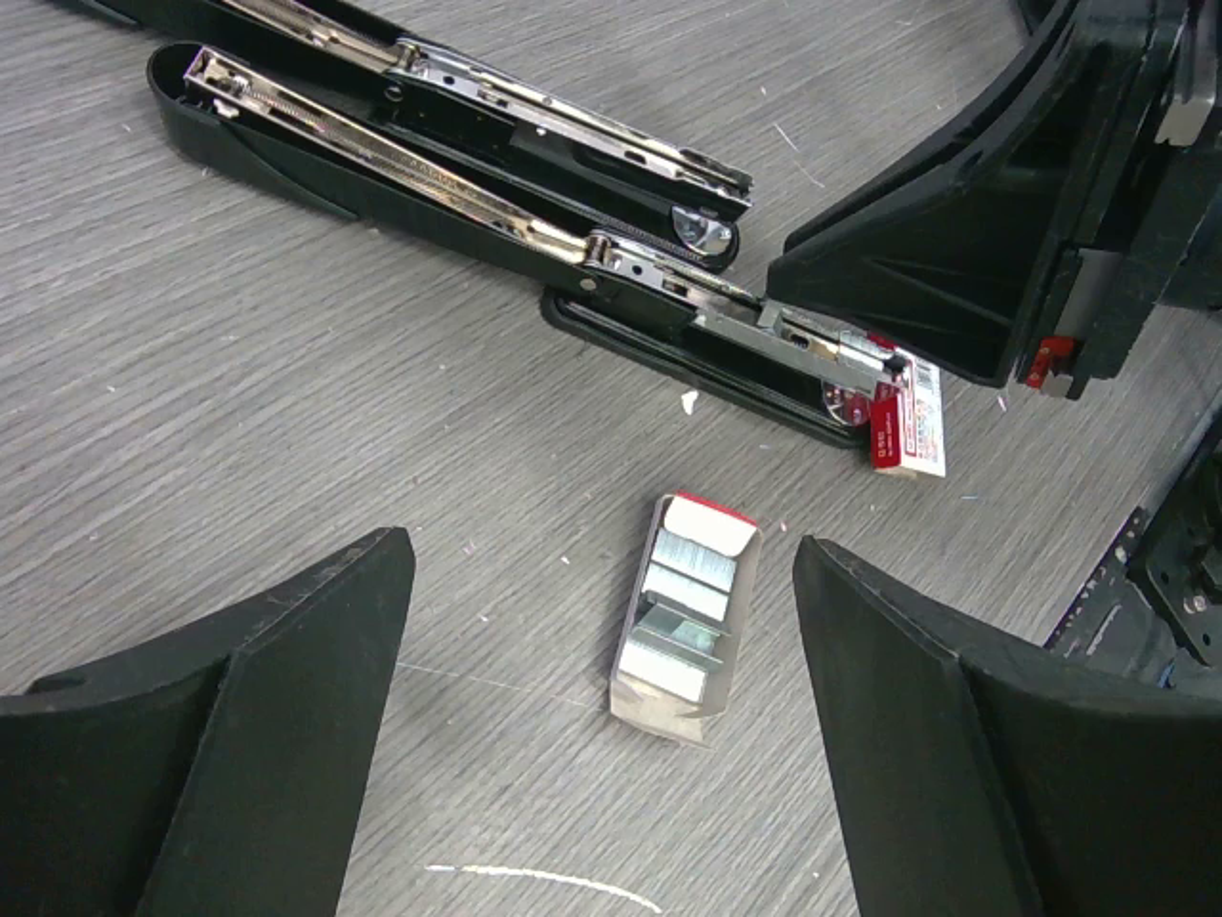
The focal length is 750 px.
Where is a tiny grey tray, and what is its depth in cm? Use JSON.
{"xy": [659, 713], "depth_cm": 24.7}
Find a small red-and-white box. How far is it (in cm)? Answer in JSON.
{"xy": [915, 409], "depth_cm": 31.6}
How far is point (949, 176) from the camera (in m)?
0.188
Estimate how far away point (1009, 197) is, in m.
0.181
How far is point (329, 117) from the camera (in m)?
0.229
